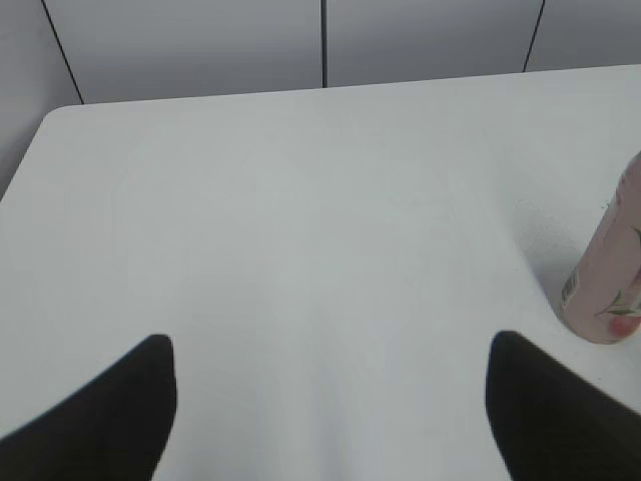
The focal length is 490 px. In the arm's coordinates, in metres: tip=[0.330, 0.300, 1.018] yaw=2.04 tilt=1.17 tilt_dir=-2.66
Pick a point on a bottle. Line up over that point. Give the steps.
Bottle: pixel (602, 291)
Where the gripper would land: below the image
Offset right in the image: about 0.203 m
Offset up in the image: about 0.172 m
Image right, in the arm's axes = (cos(yaw), sin(yaw)) = (cos(2.04), sin(2.04)) = (-0.452, 0.892)
Image up, in the arm's axes = (-sin(yaw), cos(yaw)) = (-0.892, -0.452)
Move = offset right * image right + offset up * image up = 0.203 * (-0.452, 0.892) + 0.172 * (-0.892, -0.452) = (-0.245, 0.103) m
Target = tip + move = (0.330, 0.300) + (-0.245, 0.103) = (0.085, 0.403) m
Length of the move = sqrt((-0.245)^2 + 0.103^2) = 0.266 m
Lined up already (within 0.02 m)? 0.266 >= 0.02, so no
